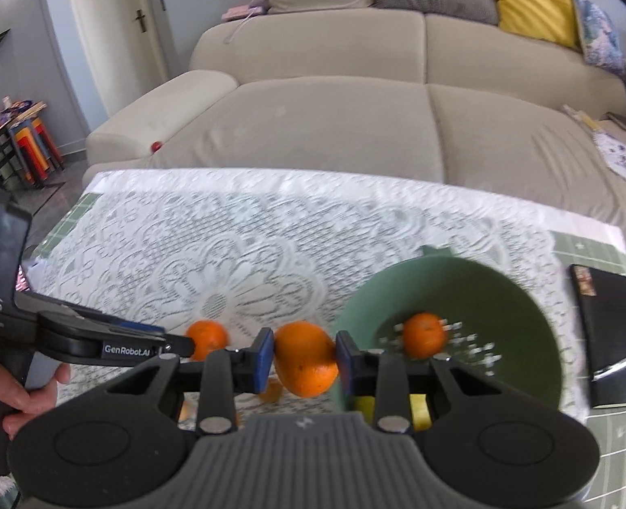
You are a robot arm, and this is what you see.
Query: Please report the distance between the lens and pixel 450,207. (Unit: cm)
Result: roughly 43.0cm
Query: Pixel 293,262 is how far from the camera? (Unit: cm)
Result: roughly 38.5cm
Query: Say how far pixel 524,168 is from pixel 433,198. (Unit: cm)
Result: roughly 26.9cm
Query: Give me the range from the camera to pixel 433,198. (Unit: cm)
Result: roughly 44.8cm
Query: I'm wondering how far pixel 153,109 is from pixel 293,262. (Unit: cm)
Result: roughly 82.7cm
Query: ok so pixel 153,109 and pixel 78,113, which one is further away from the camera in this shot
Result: pixel 78,113
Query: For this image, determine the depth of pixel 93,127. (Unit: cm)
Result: roughly 176.0cm
